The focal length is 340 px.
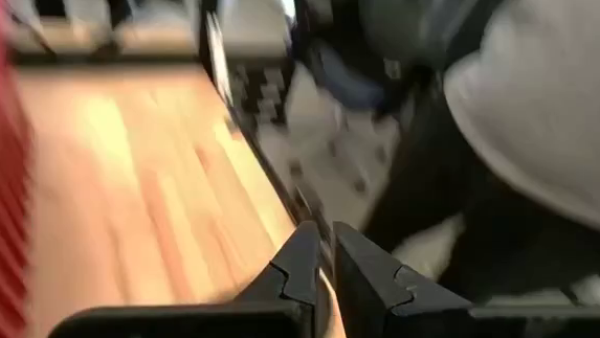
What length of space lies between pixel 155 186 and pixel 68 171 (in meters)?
0.12

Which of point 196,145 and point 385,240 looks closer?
point 196,145

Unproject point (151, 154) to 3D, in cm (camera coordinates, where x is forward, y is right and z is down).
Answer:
(54.1, -24.0, -2.4)

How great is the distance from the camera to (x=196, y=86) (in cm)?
72.0

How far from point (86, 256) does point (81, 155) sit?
0.18 meters

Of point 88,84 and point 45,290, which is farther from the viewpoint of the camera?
point 88,84

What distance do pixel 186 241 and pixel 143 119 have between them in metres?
0.27

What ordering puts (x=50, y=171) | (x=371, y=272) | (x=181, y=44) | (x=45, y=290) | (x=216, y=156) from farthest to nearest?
(x=181, y=44), (x=216, y=156), (x=50, y=171), (x=45, y=290), (x=371, y=272)

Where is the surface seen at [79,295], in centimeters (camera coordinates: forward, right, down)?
(35.6, -23.8, 13.6)

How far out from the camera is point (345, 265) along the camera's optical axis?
0.09 meters

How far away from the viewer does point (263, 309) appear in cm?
3.5

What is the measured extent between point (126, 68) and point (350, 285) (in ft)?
2.43

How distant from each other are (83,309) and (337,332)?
0.28m

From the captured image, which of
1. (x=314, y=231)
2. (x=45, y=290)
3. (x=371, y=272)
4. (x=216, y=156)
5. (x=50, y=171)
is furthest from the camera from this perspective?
(x=216, y=156)

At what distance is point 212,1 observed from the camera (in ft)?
2.09

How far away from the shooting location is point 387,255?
0.08 metres

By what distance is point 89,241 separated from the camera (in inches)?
15.92

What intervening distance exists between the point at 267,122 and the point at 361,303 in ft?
2.81

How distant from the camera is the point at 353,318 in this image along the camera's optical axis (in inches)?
3.20

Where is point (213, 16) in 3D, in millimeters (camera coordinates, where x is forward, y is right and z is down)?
(654, -169, -296)

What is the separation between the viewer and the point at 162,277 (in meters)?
0.40

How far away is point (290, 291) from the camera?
0.06 m
